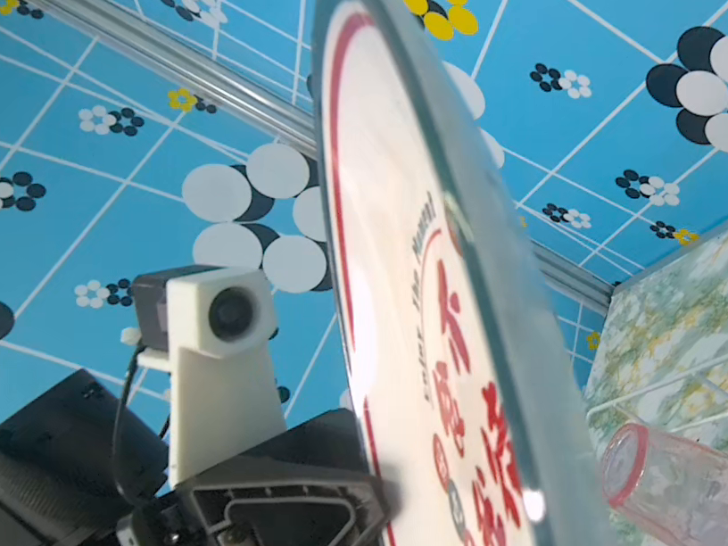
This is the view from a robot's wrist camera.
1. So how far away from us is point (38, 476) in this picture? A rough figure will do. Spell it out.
thirty-three centimetres
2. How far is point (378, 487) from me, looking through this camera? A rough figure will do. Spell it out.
twenty-three centimetres
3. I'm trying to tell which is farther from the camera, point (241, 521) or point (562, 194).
point (562, 194)
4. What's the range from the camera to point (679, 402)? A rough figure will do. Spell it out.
fifty-six centimetres
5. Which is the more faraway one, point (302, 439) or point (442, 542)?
point (302, 439)
